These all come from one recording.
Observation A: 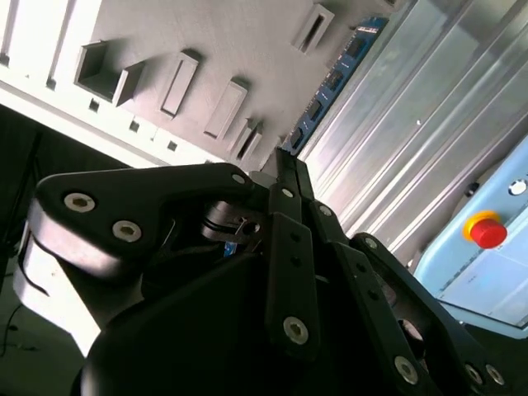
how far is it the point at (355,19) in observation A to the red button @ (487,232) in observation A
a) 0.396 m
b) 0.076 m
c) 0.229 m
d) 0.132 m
c

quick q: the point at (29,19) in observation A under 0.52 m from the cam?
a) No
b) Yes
b

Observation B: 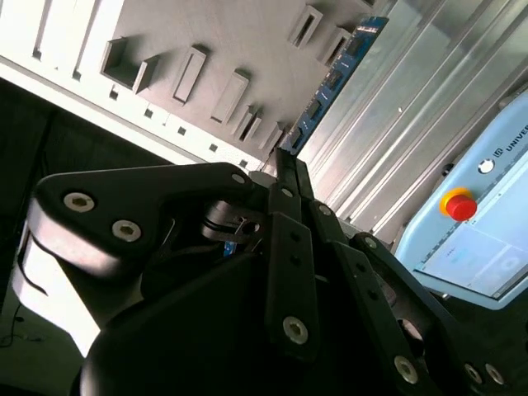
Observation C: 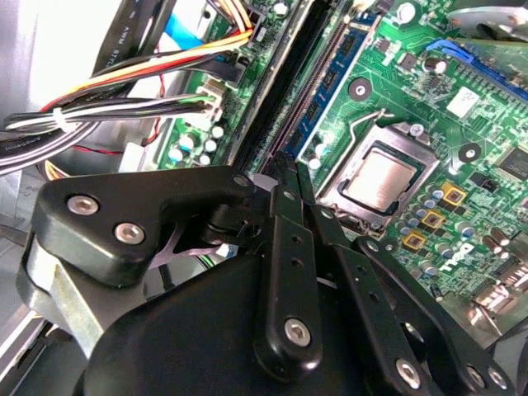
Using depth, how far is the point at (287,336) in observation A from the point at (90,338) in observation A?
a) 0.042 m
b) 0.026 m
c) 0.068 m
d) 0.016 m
a

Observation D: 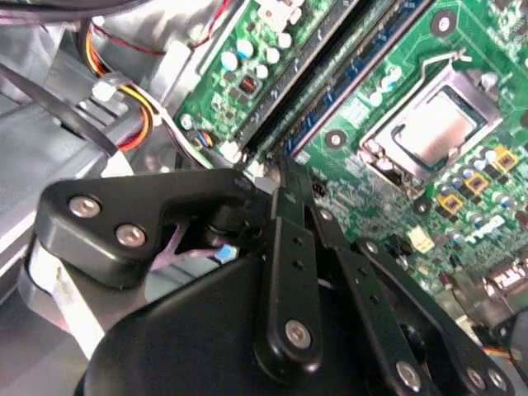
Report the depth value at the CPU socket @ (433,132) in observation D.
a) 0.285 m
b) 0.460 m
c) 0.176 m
c

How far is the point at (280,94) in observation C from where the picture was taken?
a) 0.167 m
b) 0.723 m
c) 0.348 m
a

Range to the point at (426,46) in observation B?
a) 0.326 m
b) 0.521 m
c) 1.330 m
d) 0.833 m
a

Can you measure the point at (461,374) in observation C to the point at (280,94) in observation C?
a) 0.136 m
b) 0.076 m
a

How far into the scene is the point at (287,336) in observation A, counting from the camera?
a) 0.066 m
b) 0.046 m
a

